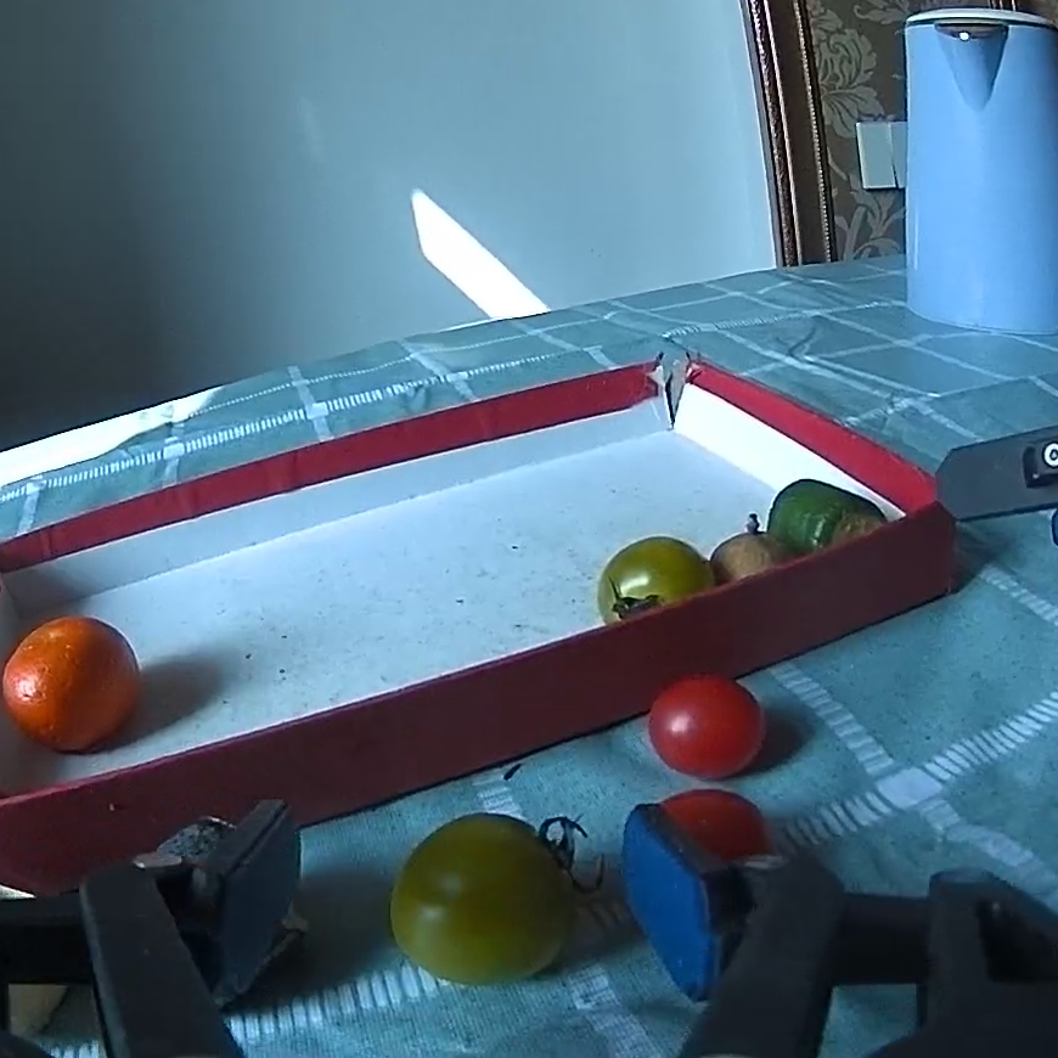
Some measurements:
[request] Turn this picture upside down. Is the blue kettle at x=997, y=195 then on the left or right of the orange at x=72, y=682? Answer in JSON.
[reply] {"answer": "left"}
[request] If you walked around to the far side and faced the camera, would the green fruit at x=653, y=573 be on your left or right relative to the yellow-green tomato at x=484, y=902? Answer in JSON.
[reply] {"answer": "left"}
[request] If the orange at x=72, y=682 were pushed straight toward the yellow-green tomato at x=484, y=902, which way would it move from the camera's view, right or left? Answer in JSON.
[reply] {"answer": "right"}
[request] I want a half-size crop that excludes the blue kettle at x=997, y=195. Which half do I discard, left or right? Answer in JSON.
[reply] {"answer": "right"}
